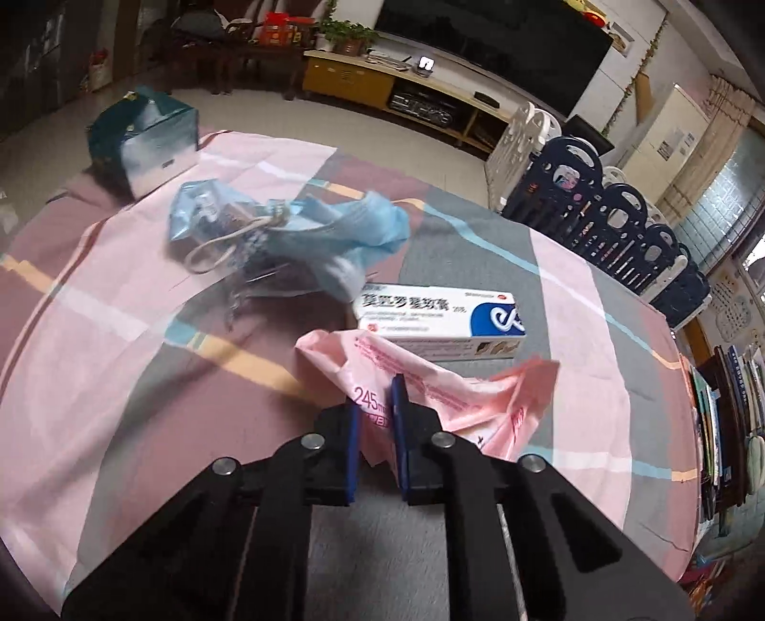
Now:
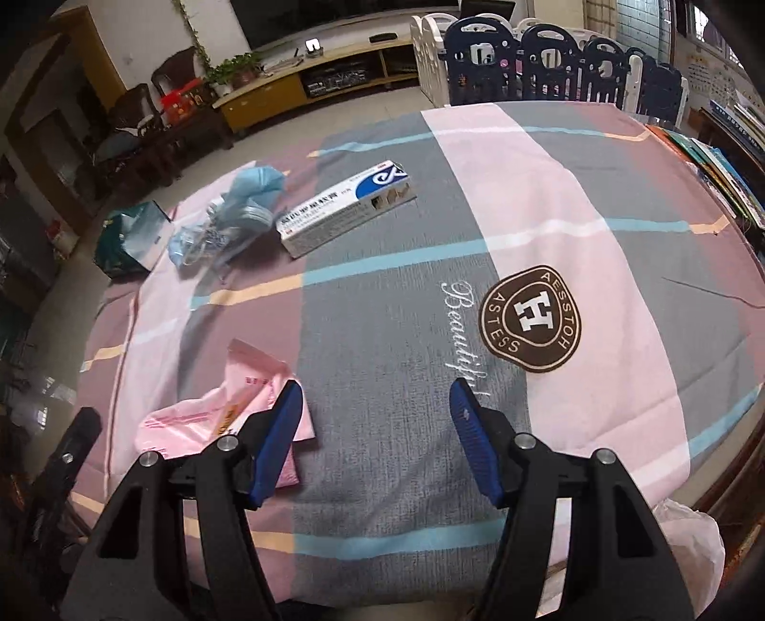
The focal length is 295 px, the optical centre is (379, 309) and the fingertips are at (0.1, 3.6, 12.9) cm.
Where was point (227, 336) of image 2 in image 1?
[202, 425]
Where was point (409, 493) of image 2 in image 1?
out of view
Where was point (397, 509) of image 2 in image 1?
out of view
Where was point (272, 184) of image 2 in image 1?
[393, 243]
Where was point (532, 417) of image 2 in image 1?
out of view
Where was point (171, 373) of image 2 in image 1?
[103, 435]
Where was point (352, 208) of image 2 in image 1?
[458, 342]
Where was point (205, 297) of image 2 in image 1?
[194, 332]
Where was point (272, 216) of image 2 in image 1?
[362, 285]
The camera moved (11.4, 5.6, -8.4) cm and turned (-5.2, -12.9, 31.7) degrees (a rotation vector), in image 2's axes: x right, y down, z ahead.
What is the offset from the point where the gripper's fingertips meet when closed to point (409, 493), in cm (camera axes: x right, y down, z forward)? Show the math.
Same point in image 1: out of view, so can't triangulate
Estimated depth ≈ 14.4 cm
Right of the camera ≈ 1.7 cm
Down from the camera ≈ 10.5 cm
Offset = (right, down, depth) − fingertips = (1.7, 10.5, 14.4) − (0.1, 3.6, 12.9) = (1.6, 6.9, 1.5) cm
If I closed now, would that point be between the fingertips? no
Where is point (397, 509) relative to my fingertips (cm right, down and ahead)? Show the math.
Same point in image 1: out of view, so can't triangulate
Estimated depth ≈ 14.0 cm
Right of the camera ≈ 1.0 cm
Down from the camera ≈ 11.4 cm
Offset = (right, down, depth) − fingertips = (1.0, 11.4, 14.0) − (0.1, 3.6, 12.9) = (0.9, 7.8, 1.1) cm
If I closed now, would that point be between the fingertips? no
